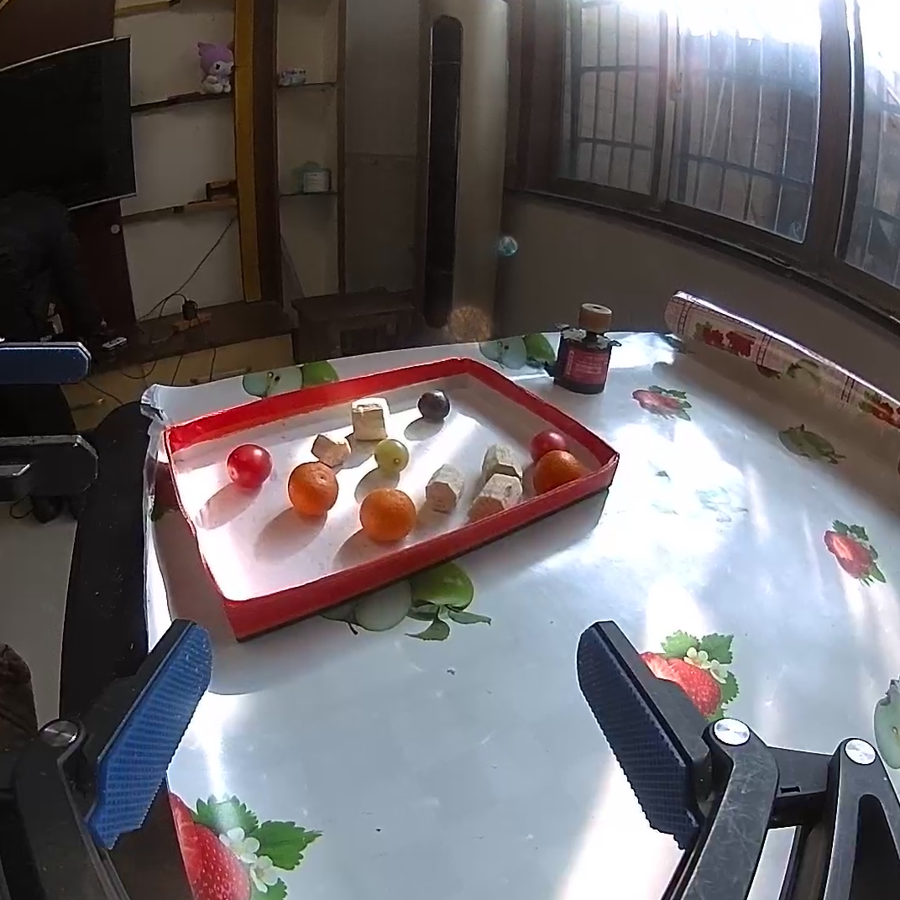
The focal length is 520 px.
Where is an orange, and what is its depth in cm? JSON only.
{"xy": [384, 514], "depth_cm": 31.4}
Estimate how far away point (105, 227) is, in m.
1.681
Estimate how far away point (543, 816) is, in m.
0.186
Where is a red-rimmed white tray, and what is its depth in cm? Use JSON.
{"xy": [277, 567], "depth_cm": 30.7}
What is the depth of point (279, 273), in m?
2.057
